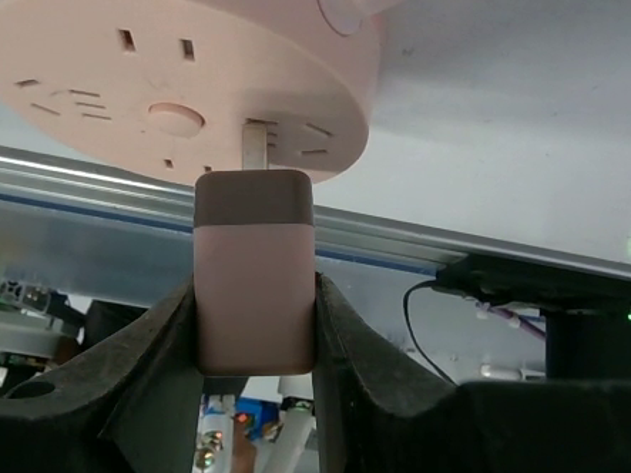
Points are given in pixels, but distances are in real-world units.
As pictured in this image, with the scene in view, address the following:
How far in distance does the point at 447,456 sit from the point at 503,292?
352mm

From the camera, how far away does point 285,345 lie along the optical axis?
3.68 inches

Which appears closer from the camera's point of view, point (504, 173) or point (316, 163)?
point (316, 163)

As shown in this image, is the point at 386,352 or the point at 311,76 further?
the point at 311,76

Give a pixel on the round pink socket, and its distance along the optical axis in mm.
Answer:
[97,32], 109 mm

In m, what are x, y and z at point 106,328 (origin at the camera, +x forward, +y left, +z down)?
(1.128, 0.429, 0.188)

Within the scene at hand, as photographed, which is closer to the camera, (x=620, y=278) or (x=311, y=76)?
(x=311, y=76)

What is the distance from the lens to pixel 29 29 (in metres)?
0.110

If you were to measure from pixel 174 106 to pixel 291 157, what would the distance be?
3.6 cm

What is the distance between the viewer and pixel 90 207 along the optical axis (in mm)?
332

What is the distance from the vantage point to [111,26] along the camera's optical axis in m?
0.107

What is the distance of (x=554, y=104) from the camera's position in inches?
6.55

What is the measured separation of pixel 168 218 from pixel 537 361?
0.560 metres

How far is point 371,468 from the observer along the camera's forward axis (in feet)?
0.103

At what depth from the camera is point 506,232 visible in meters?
0.285

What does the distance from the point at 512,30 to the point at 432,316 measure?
0.411 m

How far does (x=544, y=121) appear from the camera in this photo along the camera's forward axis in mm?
177

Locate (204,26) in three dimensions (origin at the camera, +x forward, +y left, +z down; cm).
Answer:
(10.4, 2.1, -4.0)
